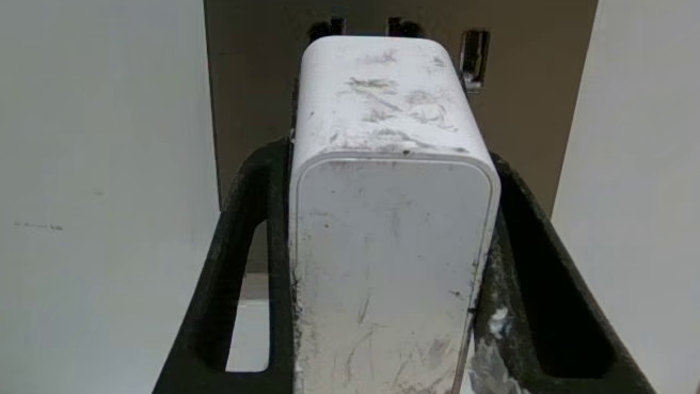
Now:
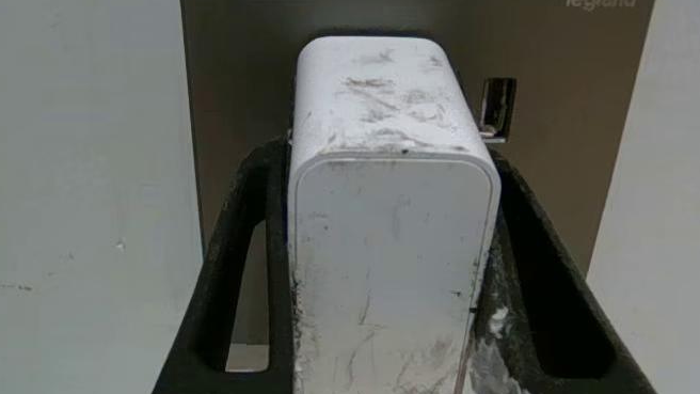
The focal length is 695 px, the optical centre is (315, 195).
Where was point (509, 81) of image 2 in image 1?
[483, 34]
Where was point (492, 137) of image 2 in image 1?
[472, 86]
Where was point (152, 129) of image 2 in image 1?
[172, 80]
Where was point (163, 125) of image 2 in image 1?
[182, 76]
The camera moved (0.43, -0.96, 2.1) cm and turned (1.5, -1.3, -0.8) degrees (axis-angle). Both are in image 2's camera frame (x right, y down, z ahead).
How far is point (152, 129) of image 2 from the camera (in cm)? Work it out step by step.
Match in image 1: (172, 80)
Lens distortion: small
With the camera's turn undone = (172, 80) rotated by (-1.5, 1.3, 0.8) degrees = (190, 97)
Disparity in x = 190 - 152 = 38 px
Pixels from centre = 190 - 315 = -125 px
Depth = (focal length · move right - pixels from centre · move ahead) / disparity = (695 · 0.43 - (-125) · 2.1) / 38 = (298.85 - (-262.5)) / 38 = 561.35 / 38 = 14.8 cm
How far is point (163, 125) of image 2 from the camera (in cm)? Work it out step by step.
Match in image 1: (182, 76)
Lens distortion: small
With the camera's turn undone = (182, 76) rotated by (-1.5, 1.3, 0.8) degrees = (200, 93)
Disparity in x = 200 - 163 = 37 px
Pixels from centre = 200 - 315 = -115 px
Depth = (focal length · move right - pixels from centre · move ahead) / disparity = (695 · 0.43 - (-115) · 2.1) / 37 = (298.85 - (-241.5)) / 37 = 540.35 / 37 = 14.6 cm
